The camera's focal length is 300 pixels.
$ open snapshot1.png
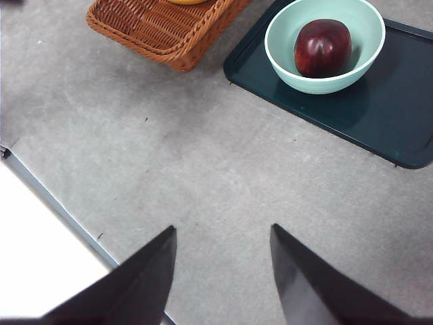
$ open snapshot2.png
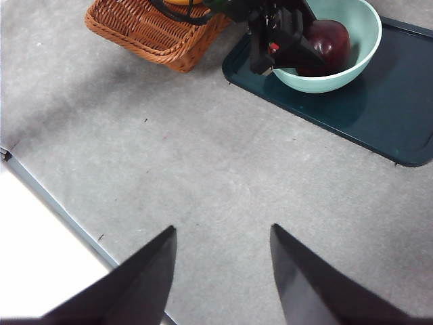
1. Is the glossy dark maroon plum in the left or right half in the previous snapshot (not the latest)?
right
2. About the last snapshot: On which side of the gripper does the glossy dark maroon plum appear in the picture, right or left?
right
